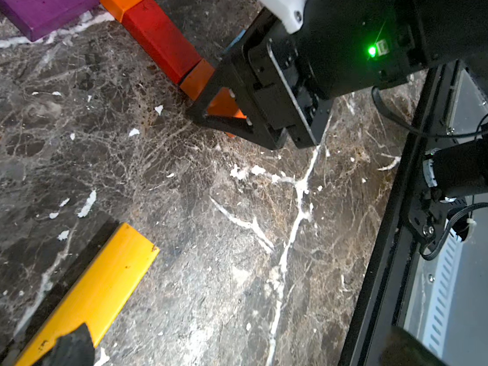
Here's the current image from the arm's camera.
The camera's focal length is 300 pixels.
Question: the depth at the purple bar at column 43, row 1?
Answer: 195 mm

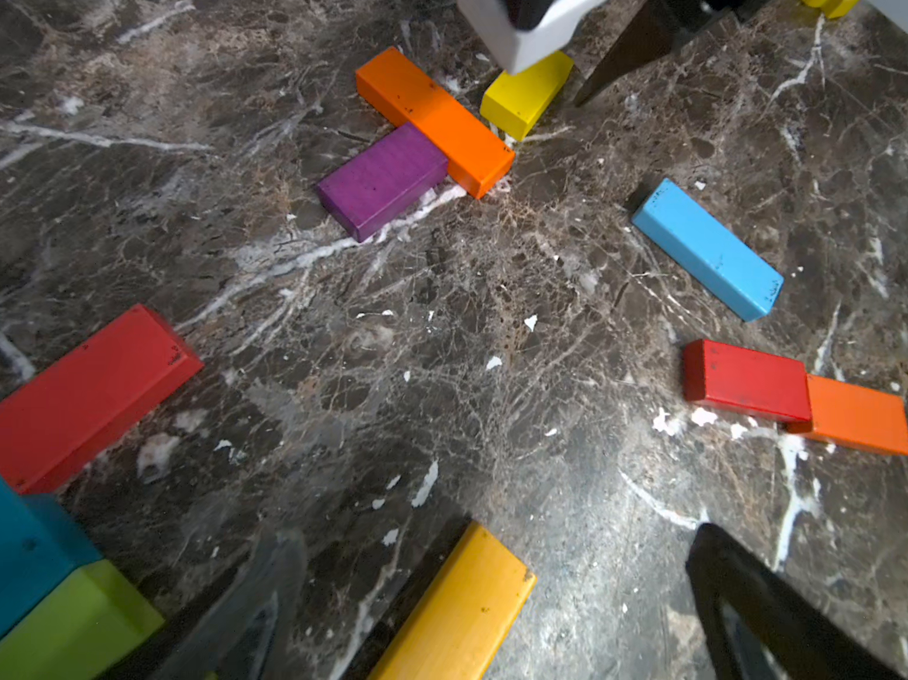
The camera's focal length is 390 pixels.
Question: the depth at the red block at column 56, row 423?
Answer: 134 mm

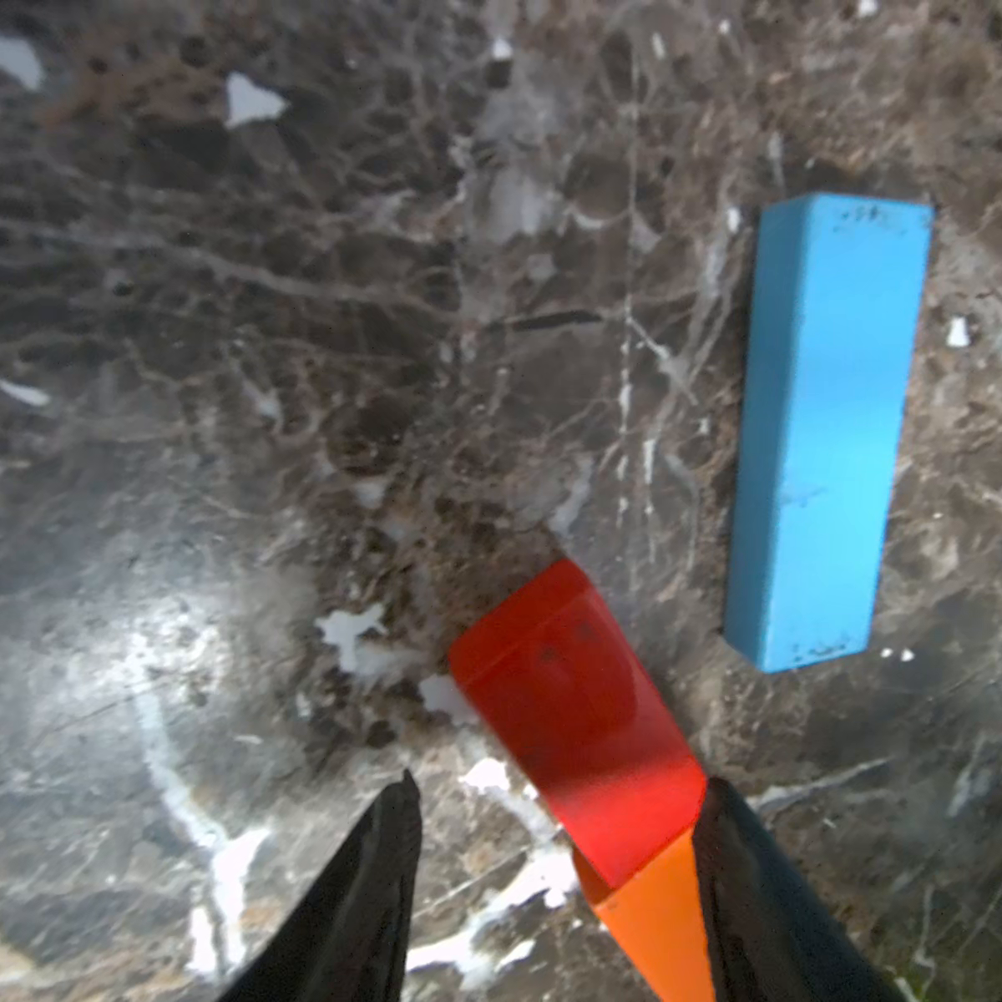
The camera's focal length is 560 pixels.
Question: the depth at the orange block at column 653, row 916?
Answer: 123 mm

